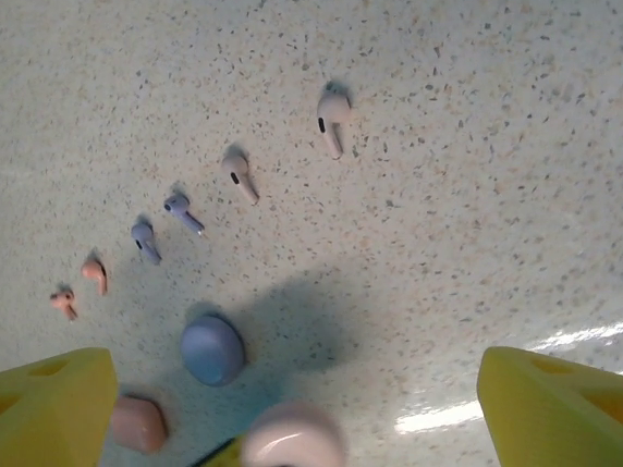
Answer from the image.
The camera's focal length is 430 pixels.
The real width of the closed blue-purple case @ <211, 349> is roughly 4.9 cm.
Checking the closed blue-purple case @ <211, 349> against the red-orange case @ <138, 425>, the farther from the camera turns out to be the red-orange case.
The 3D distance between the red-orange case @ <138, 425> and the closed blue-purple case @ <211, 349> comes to 13.0 cm.
